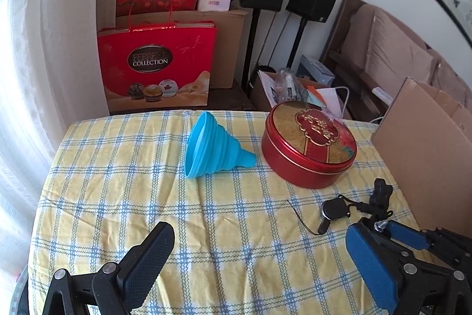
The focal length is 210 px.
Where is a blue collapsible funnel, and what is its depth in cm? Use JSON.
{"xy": [213, 151], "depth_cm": 18.5}
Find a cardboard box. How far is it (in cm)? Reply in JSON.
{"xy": [410, 137], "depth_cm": 24.5}
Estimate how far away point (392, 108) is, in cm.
27.6
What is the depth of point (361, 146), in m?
0.31
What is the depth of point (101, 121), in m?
0.22
